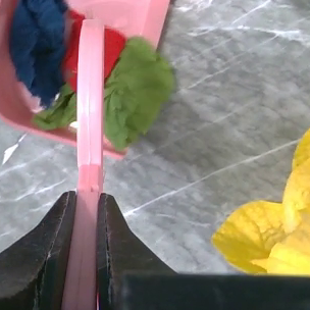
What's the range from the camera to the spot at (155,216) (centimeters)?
Approximately 35.9 cm.

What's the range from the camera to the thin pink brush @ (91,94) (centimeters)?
Approximately 15.3 cm.

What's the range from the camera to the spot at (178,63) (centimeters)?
Approximately 32.8 cm.

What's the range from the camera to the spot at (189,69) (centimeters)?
Approximately 32.8 cm.

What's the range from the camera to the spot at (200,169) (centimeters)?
Approximately 34.4 cm.

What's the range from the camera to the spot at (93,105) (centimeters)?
Approximately 15.2 cm.

